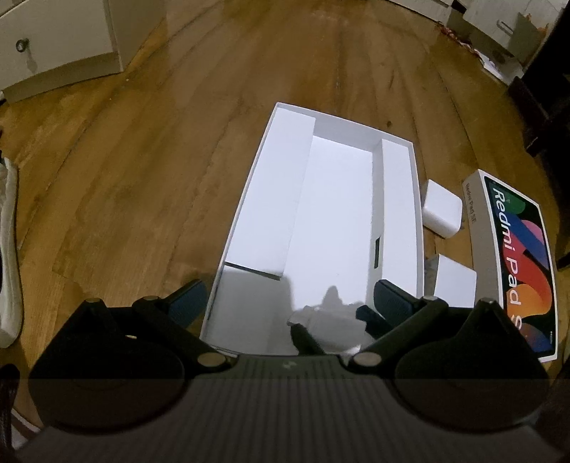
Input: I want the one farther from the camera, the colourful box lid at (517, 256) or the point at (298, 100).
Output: The point at (298, 100)
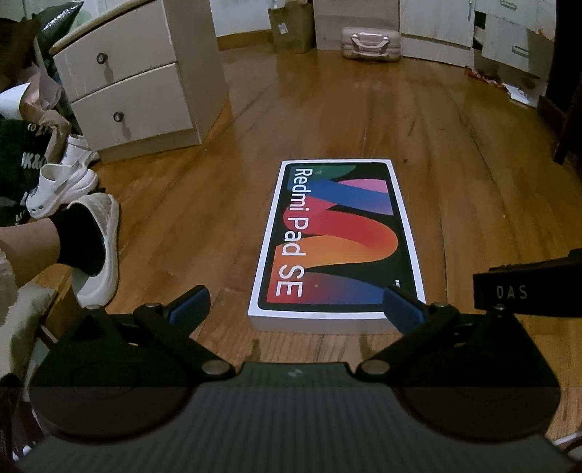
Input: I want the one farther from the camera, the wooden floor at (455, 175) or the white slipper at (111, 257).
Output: The wooden floor
